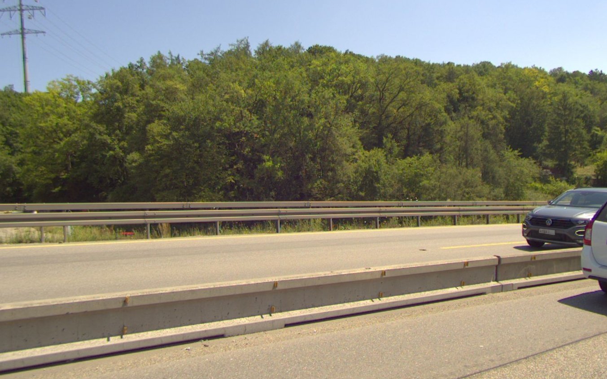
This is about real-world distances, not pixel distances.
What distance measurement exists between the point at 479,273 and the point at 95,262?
6.36 meters

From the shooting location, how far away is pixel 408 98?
7371 cm

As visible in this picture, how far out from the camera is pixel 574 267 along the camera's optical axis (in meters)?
5.73

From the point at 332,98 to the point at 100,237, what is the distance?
181 ft

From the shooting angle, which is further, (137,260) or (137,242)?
(137,242)

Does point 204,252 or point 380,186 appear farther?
point 380,186

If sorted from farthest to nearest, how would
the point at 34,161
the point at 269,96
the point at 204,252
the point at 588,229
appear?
the point at 34,161
the point at 269,96
the point at 204,252
the point at 588,229

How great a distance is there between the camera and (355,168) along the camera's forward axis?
5909 centimetres

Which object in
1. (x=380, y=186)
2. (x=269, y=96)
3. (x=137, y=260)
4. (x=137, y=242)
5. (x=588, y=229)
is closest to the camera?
(x=588, y=229)

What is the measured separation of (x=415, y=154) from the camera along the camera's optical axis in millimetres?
64287

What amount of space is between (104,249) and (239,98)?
53.7 metres

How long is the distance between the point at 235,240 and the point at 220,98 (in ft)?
172

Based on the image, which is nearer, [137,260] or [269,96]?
[137,260]

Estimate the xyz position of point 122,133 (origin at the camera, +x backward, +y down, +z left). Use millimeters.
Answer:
(-74401, -9132, 30916)

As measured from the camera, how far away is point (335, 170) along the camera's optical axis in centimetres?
6021

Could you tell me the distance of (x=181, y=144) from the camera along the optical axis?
6441 cm

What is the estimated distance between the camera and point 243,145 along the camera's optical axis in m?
61.5

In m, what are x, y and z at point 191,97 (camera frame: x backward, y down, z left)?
(-60.76, -12.28, 15.51)

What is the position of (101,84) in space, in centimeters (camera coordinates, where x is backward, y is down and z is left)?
(-7356, -1697, 3415)

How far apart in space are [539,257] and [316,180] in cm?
5601

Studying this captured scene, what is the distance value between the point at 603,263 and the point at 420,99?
232ft

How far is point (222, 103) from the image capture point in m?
66.8

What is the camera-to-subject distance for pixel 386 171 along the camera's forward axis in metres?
63.6
